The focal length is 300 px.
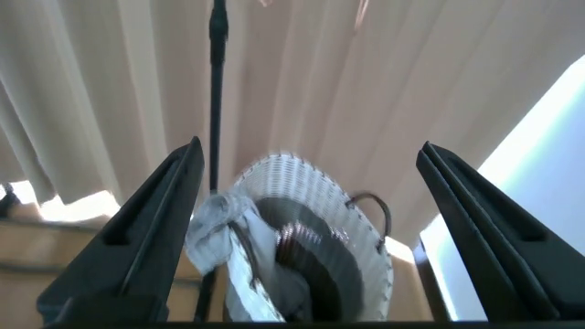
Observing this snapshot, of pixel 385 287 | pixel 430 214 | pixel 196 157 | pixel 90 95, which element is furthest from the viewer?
pixel 430 214

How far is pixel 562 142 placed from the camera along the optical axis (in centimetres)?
70.5

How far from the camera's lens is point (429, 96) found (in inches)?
33.24

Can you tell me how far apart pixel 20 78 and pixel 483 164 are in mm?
1271

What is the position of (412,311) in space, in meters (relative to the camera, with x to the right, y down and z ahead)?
(0.434, 0.520, 1.049)

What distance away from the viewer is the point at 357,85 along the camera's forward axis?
2.640 feet

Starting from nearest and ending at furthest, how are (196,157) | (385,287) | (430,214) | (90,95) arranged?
(196,157) < (385,287) < (90,95) < (430,214)

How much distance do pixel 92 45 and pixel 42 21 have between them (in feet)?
0.370

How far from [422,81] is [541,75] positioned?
285mm

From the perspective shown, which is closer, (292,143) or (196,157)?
(196,157)

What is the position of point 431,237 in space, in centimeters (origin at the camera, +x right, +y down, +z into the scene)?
(53.7, 27.3, 112.3)

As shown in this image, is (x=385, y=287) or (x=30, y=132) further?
(x=30, y=132)

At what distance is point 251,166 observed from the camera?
2.678 ft

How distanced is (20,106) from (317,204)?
0.799 meters

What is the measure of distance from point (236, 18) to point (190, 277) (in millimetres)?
742

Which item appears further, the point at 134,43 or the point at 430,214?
the point at 430,214

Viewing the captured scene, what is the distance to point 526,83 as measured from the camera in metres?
0.767

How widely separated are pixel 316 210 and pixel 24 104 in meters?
0.790

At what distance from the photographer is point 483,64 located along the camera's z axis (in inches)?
29.32

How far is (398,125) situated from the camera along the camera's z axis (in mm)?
924

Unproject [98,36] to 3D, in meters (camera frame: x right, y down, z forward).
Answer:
(-0.419, -0.282, 0.635)

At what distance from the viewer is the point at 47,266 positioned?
85.5 centimetres

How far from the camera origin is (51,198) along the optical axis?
0.984 meters
